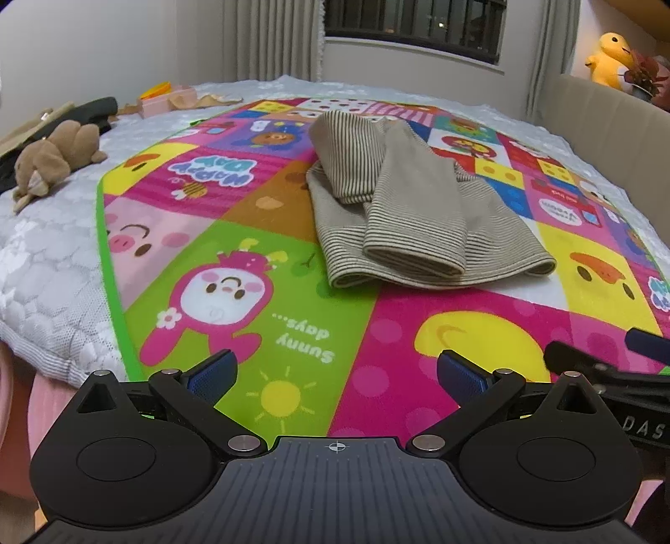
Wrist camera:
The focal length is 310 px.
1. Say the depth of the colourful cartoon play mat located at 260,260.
~28.2 cm
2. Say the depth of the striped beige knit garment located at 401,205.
~27.7 cm
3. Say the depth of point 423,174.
~36.6 cm
